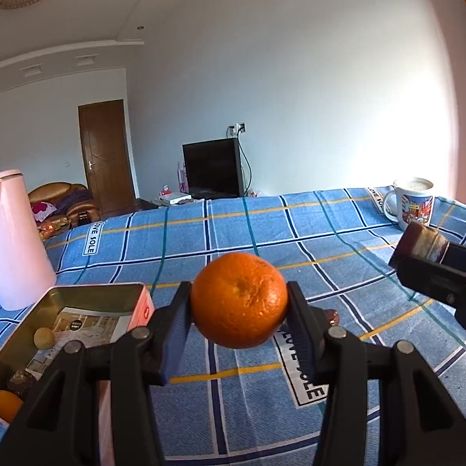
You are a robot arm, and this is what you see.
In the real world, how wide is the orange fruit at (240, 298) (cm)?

~4.2 centimeters

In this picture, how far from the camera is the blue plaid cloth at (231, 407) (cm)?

~14.1 centimeters

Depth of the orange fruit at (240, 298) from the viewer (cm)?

~9.2 centimeters

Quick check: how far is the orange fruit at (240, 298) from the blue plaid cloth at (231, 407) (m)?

~0.118 meters

